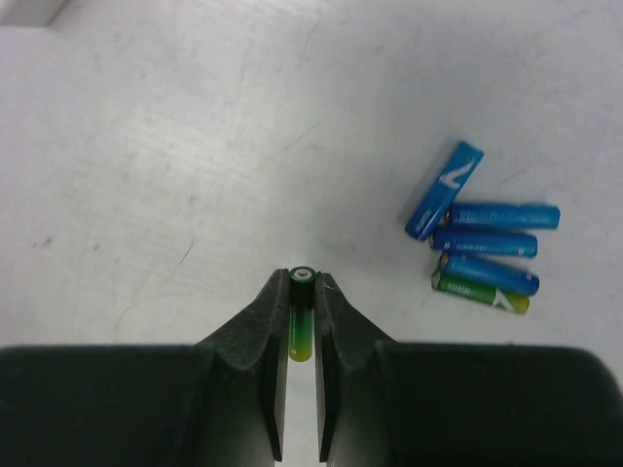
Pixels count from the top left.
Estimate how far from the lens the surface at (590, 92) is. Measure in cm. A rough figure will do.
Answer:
Maybe 14 cm.
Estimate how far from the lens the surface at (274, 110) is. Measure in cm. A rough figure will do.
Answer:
Maybe 15 cm.
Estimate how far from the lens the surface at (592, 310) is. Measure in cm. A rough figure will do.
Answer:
Maybe 18 cm.
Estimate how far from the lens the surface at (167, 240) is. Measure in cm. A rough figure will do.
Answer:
Maybe 18 cm.
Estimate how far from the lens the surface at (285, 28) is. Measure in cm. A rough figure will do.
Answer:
Maybe 14 cm.
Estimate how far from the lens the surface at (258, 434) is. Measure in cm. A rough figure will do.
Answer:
Maybe 6 cm.
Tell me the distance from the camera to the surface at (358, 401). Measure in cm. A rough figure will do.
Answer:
Close to 5 cm.
